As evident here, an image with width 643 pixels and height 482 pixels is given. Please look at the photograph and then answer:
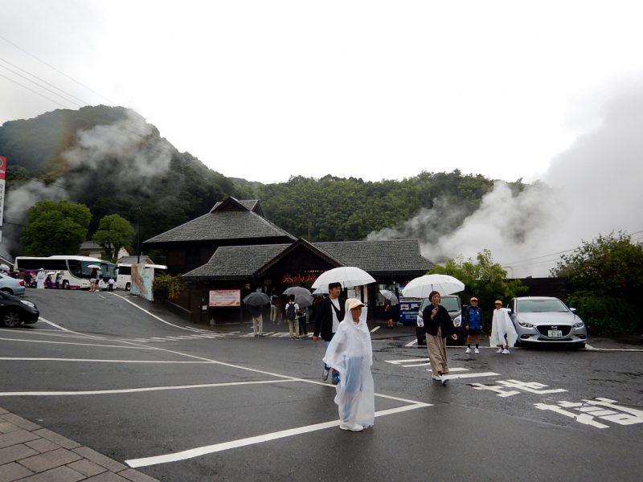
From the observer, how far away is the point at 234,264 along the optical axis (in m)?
29.9

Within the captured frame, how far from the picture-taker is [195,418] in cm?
561

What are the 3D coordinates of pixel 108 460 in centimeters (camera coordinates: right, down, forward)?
(-193, 200, 411)

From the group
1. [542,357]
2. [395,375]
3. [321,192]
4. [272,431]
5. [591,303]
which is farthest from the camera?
[321,192]

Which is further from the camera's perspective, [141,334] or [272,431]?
[141,334]

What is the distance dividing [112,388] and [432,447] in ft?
16.7

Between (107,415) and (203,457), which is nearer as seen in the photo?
(203,457)

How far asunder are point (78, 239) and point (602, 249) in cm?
6452

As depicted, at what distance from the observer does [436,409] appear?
6.35 meters

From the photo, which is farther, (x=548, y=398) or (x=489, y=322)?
(x=489, y=322)

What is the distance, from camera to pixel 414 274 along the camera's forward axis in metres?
27.3

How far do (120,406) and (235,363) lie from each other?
4948 millimetres

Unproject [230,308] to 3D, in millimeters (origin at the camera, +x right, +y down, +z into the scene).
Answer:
(-5717, 4206, 28297)

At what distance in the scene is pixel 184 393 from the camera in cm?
705

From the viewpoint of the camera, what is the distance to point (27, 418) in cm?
535

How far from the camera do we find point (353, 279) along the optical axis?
31.2ft

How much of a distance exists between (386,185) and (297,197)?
14.8 metres

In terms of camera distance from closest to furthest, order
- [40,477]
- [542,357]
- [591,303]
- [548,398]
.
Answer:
[40,477] < [548,398] < [542,357] < [591,303]

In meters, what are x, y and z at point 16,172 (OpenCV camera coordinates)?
(-51.43, -11.59, 76.12)

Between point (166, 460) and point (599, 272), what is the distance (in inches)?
810

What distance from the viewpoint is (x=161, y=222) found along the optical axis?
70.5m

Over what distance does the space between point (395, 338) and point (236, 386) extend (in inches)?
450

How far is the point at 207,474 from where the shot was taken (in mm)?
3936
